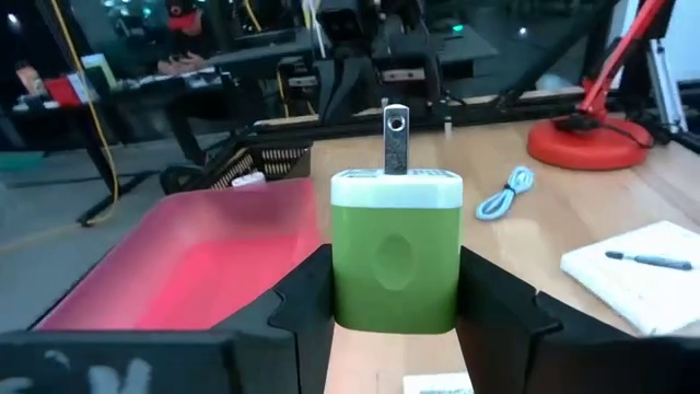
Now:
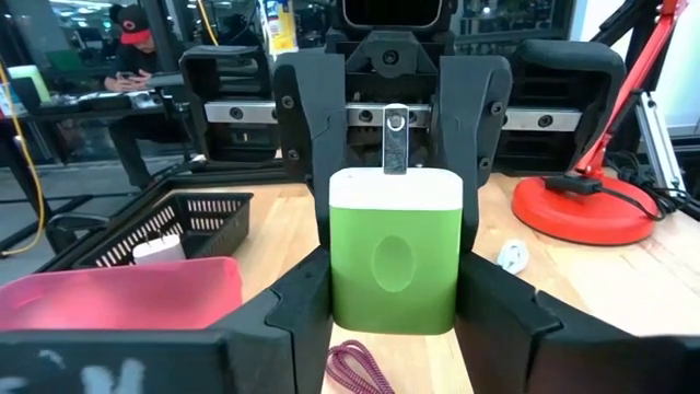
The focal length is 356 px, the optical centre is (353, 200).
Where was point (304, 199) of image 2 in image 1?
[351, 150]
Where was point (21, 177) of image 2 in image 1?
[95, 157]
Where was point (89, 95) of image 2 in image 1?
[146, 79]
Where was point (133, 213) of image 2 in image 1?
[218, 165]
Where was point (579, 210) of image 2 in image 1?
[581, 144]
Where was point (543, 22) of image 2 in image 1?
out of view
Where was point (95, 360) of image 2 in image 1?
on the gripper
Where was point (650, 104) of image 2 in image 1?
[659, 50]
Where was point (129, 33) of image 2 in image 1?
[176, 18]
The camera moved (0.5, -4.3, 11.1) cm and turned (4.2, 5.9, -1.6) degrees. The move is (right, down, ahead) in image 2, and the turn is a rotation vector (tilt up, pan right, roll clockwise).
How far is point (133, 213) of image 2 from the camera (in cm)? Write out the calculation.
Same point in image 1: (218, 165)
Lens distortion: small
Corrected for the turn = (218, 165) rotated by (-4.2, -5.9, 1.6) degrees = (176, 186)
Disparity in x = 176 − 133 = 43 px
Pixels from centre = 176 − 353 = -177 px
Depth = (focal length × move right − pixels from centre × move ahead) ÷ disparity = (356 × 0.5 − (-177) × 11.1) ÷ 43 = (178 − (-1964.7)) ÷ 43 = 2142.7 ÷ 43 = 49.8 cm
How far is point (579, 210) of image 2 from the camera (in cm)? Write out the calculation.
Same point in image 1: (581, 144)
Lens distortion: small
Corrected for the turn = (581, 144) rotated by (-4.2, -5.9, 1.6) degrees = (532, 178)
Disparity in x = 532 − 579 = -47 px
Pixels from centre = 532 − 353 = 179 px
Depth = (focal length × move right − pixels from centre × move ahead) ÷ disparity = (356 × 0.5 − 179 × 11.1) ÷ (-47) = (178 − 1986.9) ÷ (-47) = -1808.9 ÷ (-47) = 38.5 cm
